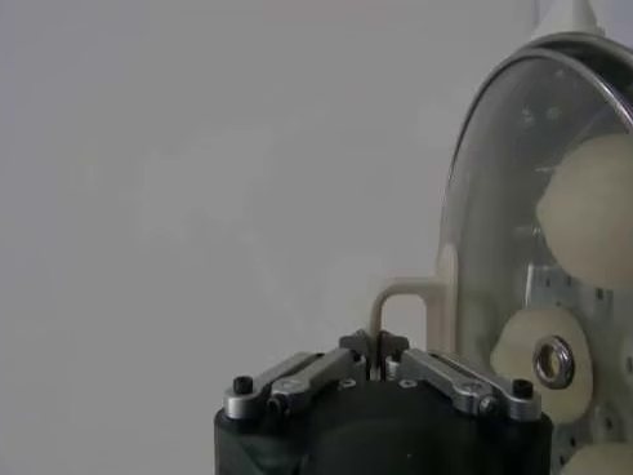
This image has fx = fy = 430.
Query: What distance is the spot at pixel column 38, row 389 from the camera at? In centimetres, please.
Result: 56.8 centimetres or so.
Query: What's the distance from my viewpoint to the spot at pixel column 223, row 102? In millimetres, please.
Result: I'd say 606 millimetres.
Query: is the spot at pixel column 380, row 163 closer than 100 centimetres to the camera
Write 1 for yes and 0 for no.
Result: 1
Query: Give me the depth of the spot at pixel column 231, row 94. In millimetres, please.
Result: 607 millimetres, roughly.
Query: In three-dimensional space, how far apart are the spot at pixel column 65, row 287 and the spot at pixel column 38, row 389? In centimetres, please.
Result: Somewhere around 13.3 centimetres.
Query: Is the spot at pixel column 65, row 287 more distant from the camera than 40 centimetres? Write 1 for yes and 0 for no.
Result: 1
